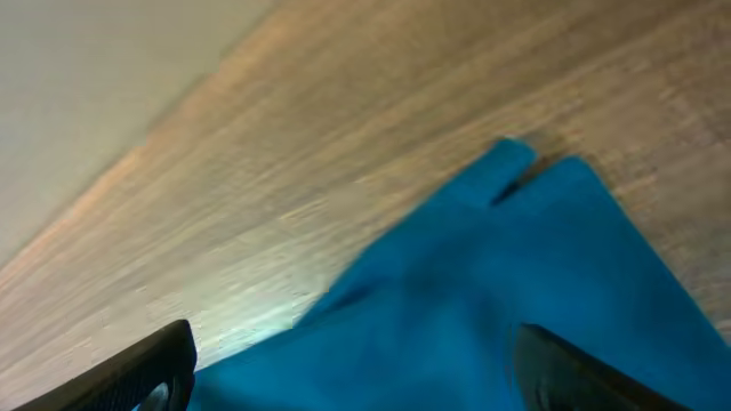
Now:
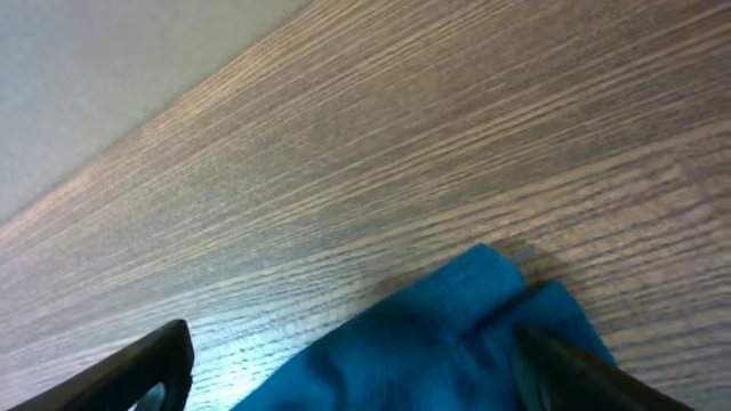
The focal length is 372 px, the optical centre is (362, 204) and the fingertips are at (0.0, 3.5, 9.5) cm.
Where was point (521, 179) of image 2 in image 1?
[525, 91]
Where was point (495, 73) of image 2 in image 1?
[493, 10]
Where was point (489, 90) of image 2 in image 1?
[489, 24]
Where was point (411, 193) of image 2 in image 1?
[435, 116]
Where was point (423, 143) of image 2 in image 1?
[439, 75]
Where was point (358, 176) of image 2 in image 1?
[386, 111]
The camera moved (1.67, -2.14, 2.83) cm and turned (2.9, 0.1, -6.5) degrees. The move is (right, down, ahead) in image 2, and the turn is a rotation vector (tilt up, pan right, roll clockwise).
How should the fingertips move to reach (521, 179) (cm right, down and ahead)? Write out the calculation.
Match in image 1: (525, 91)
Lens distortion: small
Without the rotation = (525, 91) rotated by (-2.9, -0.1, 6.5) degrees = (533, 130)
Parallax in y = 130 − 179 = -49 px
Pixels from centre = 130 − 204 = -74 px
Depth = (focal length × move down − pixels from centre × move ahead) ÷ parallax = (372 × (-2.14) − (-74) × 2.83) ÷ (-49) = (-796.08 − (-209.42)) ÷ (-49) = -586.66 ÷ (-49) = 12.0 cm
Right of the camera = (x − centre x) × depth ÷ focal length = (521 − 362) × 12.0 ÷ 372 = 5.1 cm
Down from the camera = (y − centre y) × depth ÷ focal length = (179 − 204) × 12.0 ÷ 372 = -0.8 cm
From the fingertips = (right, down, depth) − fingertips = (5.1, -0.8, 12.0) − (0.0, 3.5, 9.5) = (5.1, -4.3, 2.5) cm
If I closed now, would that point be between the fingertips? no
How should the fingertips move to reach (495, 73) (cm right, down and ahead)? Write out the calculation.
Match in image 1: (493, 10)
Lens distortion: small, but the shift is too small to rely on once the turn is undone
Estimated depth ≈ 12.8 cm
Right of the camera = (x − centre x) × depth ÷ focal length = (495 − 362) × 12.8 ÷ 372 = 4.6 cm
Down from the camera = (y − centre y) × depth ÷ focal length = (73 − 204) × 12.8 ÷ 372 = -4.5 cm
From the fingertips = (right, down, depth) − fingertips = (4.6, -4.5, 12.8) − (0.0, 3.5, 9.5) = (4.6, -8.0, 3.3) cm
If I closed now, would that point be between the fingertips? no
